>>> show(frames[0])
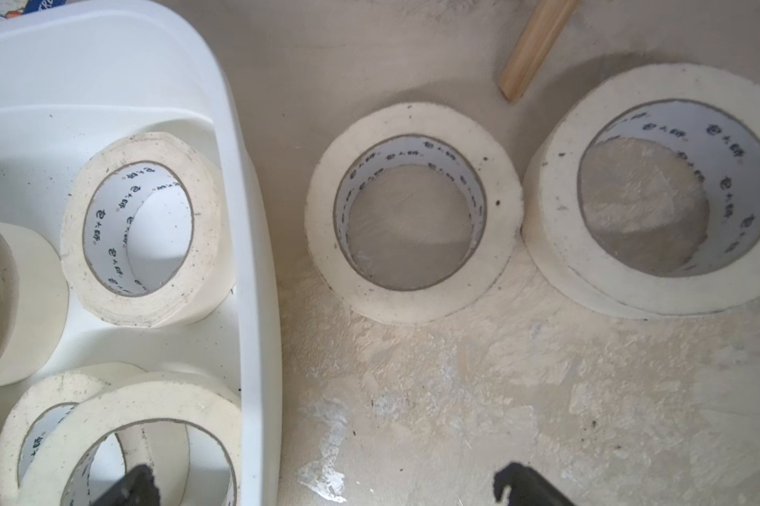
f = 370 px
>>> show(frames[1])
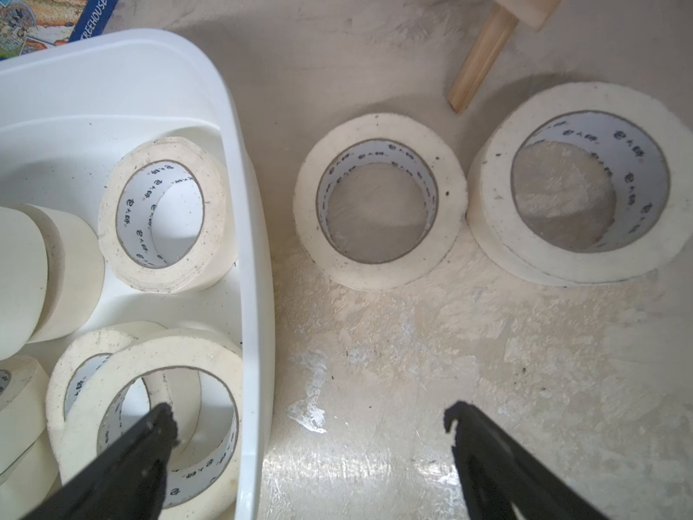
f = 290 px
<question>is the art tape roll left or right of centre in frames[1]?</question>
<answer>Right.</answer>
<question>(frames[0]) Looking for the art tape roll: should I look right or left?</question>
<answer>Right.</answer>
